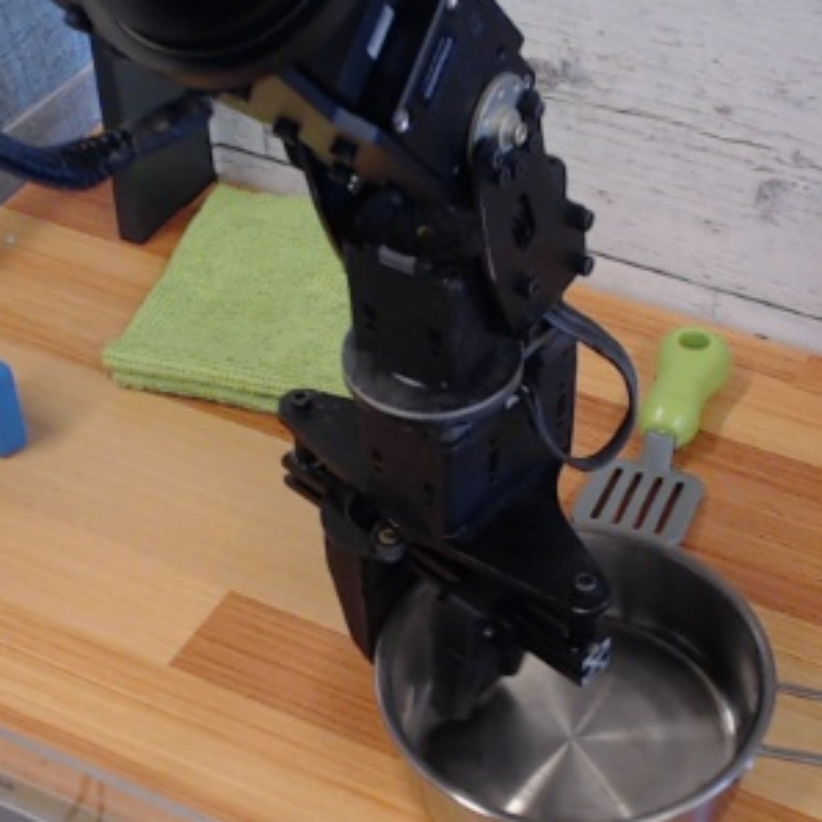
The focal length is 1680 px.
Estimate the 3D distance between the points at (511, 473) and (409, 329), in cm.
5.6
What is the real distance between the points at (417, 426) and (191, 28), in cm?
13.3
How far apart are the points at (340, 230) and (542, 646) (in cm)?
11.2
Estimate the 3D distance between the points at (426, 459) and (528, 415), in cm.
2.7
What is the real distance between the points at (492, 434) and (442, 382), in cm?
2.5
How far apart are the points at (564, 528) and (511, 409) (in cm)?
3.3
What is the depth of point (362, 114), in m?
0.272
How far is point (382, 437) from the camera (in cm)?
38.0
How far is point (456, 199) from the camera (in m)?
0.308
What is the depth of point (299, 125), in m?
0.291
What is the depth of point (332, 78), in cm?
26.5
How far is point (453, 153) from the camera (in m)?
0.297
